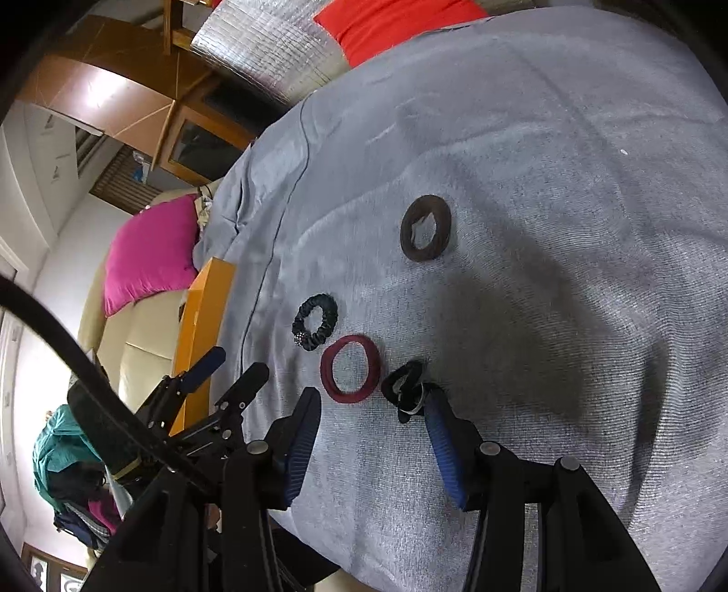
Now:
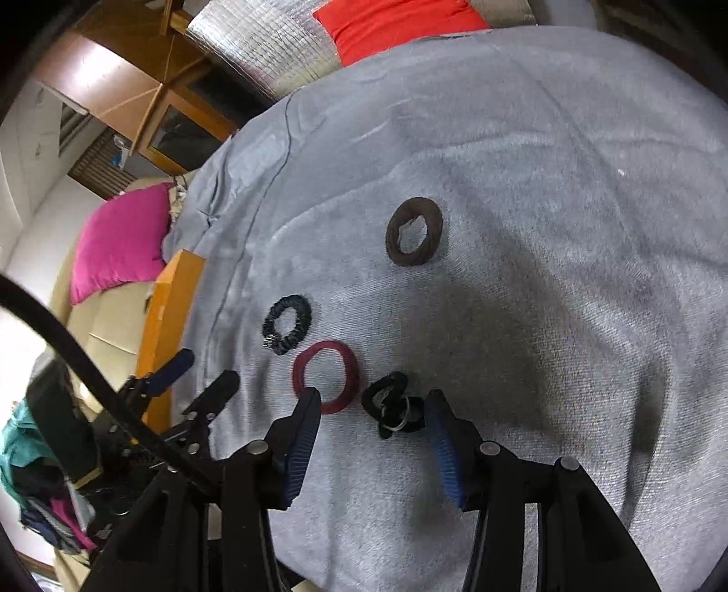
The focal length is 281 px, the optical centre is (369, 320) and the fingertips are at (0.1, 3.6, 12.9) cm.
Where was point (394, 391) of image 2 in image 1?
[410, 378]
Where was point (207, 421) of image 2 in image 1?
[239, 410]
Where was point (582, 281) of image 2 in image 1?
[584, 265]
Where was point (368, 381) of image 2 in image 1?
[389, 371]
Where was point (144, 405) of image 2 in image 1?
[180, 402]
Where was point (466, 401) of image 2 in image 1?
[475, 388]
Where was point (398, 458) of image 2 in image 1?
[417, 441]
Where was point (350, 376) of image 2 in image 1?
[372, 367]
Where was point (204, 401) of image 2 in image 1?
[235, 392]
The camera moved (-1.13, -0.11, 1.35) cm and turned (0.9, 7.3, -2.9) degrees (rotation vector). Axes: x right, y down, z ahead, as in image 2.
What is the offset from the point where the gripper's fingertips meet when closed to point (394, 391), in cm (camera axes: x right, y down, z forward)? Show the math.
In image 1: (410, 378)
Lens distortion: small
With the camera's turn undone = (410, 378) rotated by (-0.9, -7.3, 2.9) degrees = (371, 383)
Disparity in x = 371 - 394 = -23 px
Pixels from centre = 371 - 369 = 2 px
Depth = (focal length × move right - pixels from centre × move ahead) / disparity = (281 × (-1.13) - 2 × 1.35) / (-23) = (-317.53 - 2.7) / (-23) = -320.23 / (-23) = 13.9 cm
Right of the camera = (x - centre x) × depth / focal length = (394 - 369) × 13.9 / 281 = 1.2 cm
Down from the camera = (y - centre y) × depth / focal length = (391 - 320) × 13.9 / 281 = 3.5 cm
Offset = (right, down, depth) - fingertips = (1.2, 3.5, 13.9) - (0.1, 3.6, 12.9) = (1.1, -0.1, 1.0) cm
Between the fingers? maybe
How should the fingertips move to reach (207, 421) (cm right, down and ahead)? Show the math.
In image 1: (239, 410)
Lens distortion: too large to triangulate
Depth by eye ≈ 15.1 cm
Right of the camera ≈ -10.5 cm
Down from the camera ≈ 6.5 cm
Offset = (right, down, depth) - fingertips = (-10.5, 6.5, 15.1) - (0.1, 3.6, 12.9) = (-10.6, 2.9, 2.2) cm
Between the fingers? no
